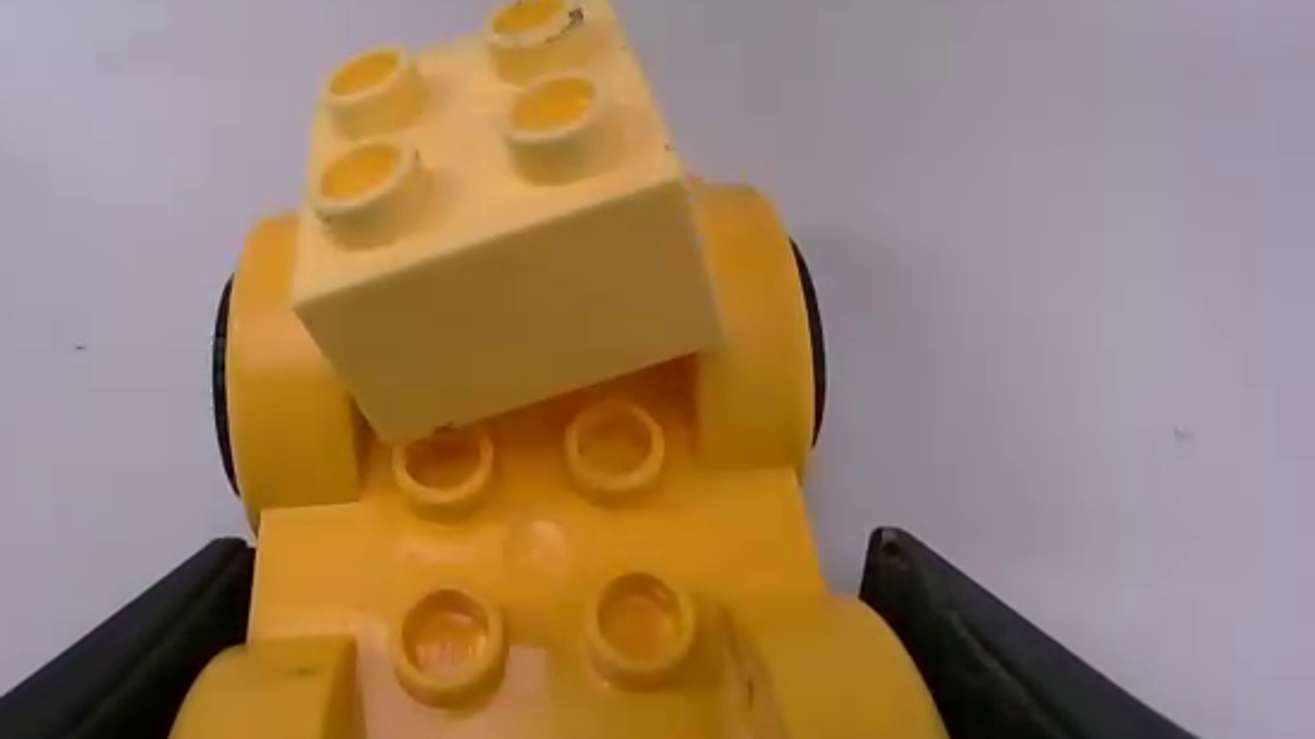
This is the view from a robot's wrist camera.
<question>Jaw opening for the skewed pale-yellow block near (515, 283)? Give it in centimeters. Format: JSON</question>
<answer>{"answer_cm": 3.2}</answer>
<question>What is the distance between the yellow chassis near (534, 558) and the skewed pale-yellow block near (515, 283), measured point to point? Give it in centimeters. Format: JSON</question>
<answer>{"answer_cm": 2.7}</answer>
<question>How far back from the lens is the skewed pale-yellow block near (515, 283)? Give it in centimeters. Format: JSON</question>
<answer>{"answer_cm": 7.6}</answer>
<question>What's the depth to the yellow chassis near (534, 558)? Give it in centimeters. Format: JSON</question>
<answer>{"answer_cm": 8.4}</answer>
